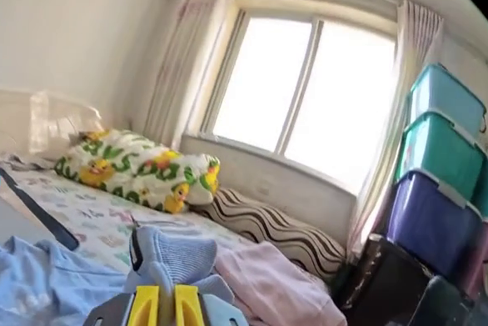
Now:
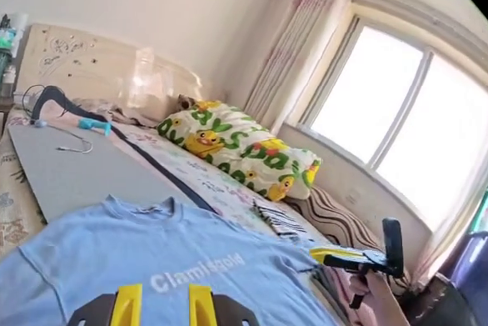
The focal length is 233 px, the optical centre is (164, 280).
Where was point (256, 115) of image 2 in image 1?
[155, 133]
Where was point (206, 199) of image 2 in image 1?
[71, 228]
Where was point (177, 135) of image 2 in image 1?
[72, 171]
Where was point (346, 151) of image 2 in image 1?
[249, 145]
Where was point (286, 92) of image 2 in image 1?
[180, 104]
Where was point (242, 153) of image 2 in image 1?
[134, 173]
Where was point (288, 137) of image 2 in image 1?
[188, 147]
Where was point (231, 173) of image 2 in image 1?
[125, 195]
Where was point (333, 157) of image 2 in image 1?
[237, 154]
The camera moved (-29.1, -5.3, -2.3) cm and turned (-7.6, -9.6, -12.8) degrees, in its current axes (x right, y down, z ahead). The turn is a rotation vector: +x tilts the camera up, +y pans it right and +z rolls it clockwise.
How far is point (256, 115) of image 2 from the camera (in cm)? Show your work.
Match in image 1: (155, 133)
Lens distortion: too large to triangulate
Depth by eye ~ 179.8 cm
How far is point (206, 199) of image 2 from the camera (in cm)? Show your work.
Match in image 1: (71, 228)
Lens distortion: too large to triangulate
Depth by eye ~ 82.4 cm
